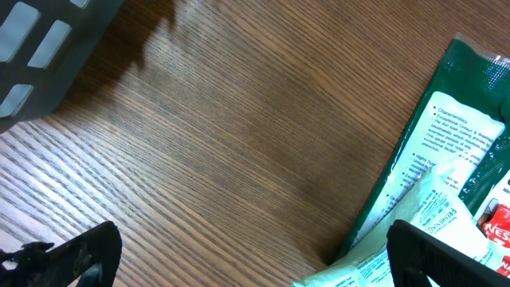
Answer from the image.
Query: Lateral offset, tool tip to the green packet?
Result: Close to 13.7 centimetres to the right.
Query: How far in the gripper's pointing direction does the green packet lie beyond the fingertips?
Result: 9.2 centimetres from the fingertips.
